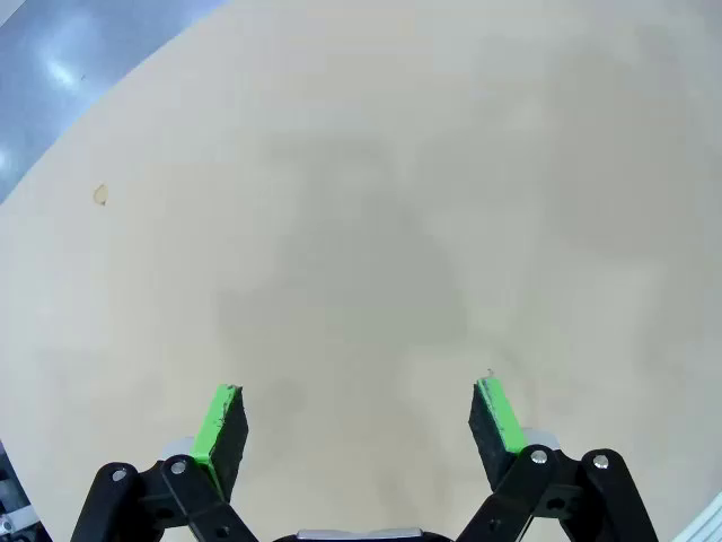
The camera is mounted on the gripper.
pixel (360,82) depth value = 279 millimetres
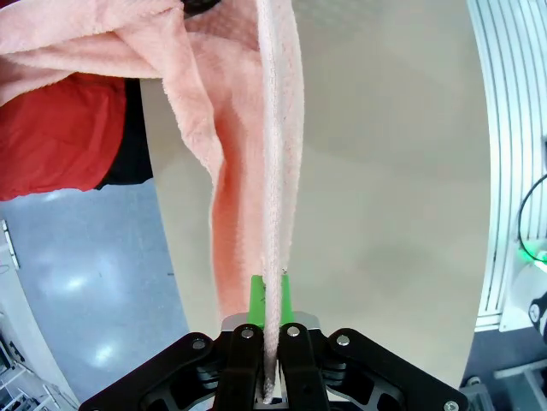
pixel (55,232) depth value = 1948 millimetres
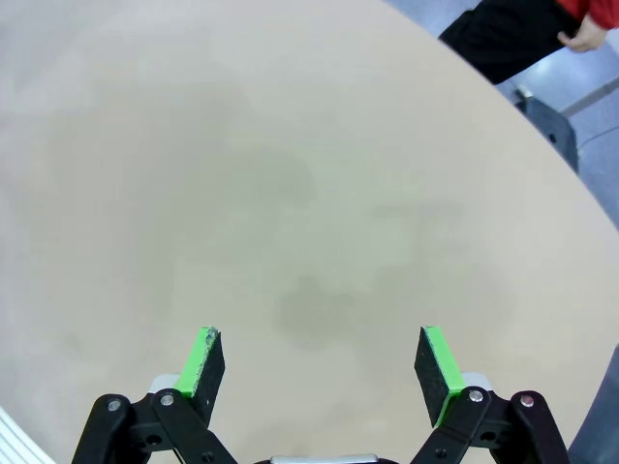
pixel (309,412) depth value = 265 millimetres
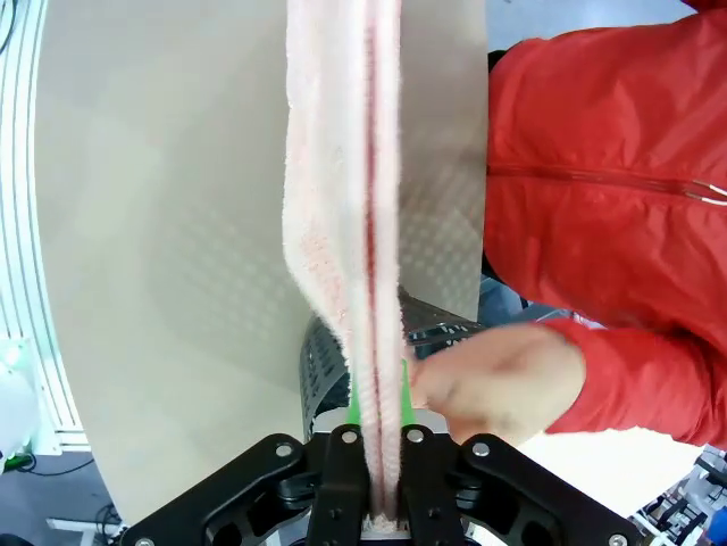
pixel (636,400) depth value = 286 millimetres
